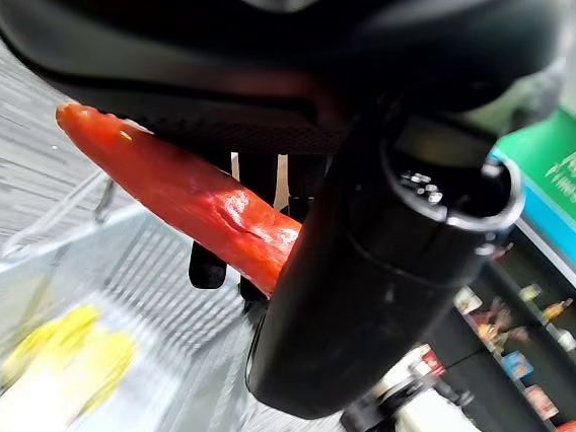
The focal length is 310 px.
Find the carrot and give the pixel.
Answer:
(189, 198)

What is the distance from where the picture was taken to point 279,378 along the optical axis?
8.2 centimetres

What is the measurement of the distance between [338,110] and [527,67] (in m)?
0.03

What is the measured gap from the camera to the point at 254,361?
0.10 metres

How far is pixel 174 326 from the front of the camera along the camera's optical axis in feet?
1.69

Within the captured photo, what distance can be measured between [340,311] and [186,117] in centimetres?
5.4

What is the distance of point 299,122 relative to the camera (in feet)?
0.21

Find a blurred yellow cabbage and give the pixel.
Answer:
(61,365)

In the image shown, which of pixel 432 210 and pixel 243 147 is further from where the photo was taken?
pixel 243 147

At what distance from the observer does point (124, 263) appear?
1.503 ft

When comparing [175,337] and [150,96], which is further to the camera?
[175,337]

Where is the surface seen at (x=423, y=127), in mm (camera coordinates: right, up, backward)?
(23, 15, -53)

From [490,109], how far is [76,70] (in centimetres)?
6.9

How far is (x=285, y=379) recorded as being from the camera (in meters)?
0.08

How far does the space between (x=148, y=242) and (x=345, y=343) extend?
445mm

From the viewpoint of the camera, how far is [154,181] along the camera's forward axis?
117 millimetres

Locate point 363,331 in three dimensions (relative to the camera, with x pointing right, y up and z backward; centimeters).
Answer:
(1.7, -2.6, -6.7)

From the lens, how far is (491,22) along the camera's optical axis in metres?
0.04

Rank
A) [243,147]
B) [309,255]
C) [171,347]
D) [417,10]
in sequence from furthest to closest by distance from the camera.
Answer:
1. [171,347]
2. [243,147]
3. [309,255]
4. [417,10]
